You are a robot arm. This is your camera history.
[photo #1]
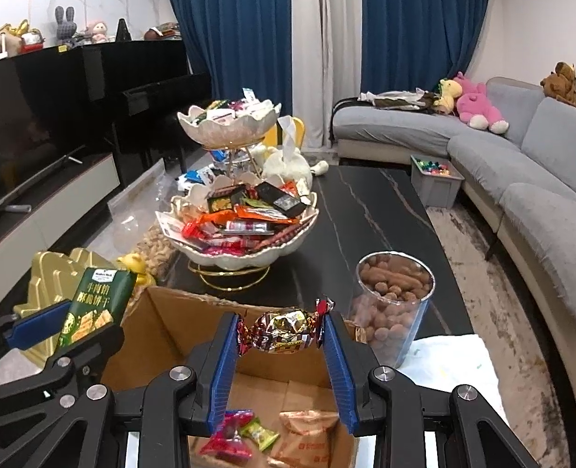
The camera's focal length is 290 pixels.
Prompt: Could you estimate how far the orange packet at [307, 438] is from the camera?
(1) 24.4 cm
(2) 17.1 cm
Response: 1

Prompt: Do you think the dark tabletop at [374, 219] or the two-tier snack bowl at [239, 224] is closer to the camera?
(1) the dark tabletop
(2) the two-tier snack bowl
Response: 2

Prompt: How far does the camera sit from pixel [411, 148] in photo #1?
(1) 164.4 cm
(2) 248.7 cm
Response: 1

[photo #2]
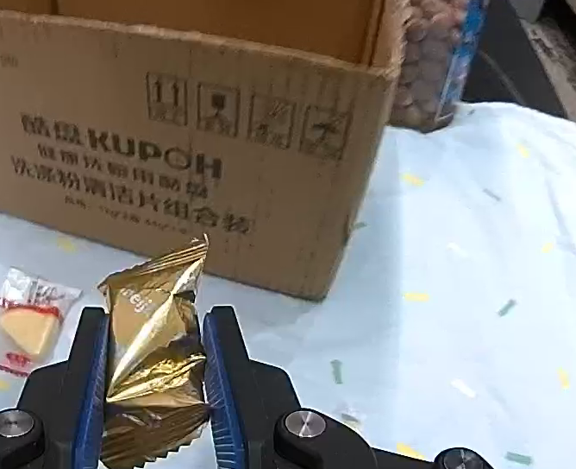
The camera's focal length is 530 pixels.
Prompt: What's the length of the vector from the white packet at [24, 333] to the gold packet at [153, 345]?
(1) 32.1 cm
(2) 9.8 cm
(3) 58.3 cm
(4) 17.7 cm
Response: 4

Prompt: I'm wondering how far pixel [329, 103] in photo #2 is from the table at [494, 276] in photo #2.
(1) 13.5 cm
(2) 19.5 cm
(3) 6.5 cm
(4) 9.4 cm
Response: 2

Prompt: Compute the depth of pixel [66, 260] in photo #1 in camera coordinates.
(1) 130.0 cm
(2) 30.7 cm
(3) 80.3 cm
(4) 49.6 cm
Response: 2

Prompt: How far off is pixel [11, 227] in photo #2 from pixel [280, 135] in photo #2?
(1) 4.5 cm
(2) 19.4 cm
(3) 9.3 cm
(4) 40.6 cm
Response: 2

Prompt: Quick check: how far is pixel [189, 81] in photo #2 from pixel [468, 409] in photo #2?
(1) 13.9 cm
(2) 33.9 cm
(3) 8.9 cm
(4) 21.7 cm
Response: 4

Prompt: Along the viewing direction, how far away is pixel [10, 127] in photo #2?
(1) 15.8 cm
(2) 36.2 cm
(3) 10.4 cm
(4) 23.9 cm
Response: 4

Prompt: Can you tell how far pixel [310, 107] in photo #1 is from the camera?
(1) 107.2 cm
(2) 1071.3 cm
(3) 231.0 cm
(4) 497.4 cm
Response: 3

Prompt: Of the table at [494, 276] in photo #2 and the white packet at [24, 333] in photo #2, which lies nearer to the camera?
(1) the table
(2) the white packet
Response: 2

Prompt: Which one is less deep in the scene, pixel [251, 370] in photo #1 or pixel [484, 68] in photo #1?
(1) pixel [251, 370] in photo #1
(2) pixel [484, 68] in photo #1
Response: 1

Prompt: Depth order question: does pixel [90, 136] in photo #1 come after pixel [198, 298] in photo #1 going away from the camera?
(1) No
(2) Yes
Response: 2

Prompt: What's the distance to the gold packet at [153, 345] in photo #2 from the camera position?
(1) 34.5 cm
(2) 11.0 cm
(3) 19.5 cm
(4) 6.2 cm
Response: 2

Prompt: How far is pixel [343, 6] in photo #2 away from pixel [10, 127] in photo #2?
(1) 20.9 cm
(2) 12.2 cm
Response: 1

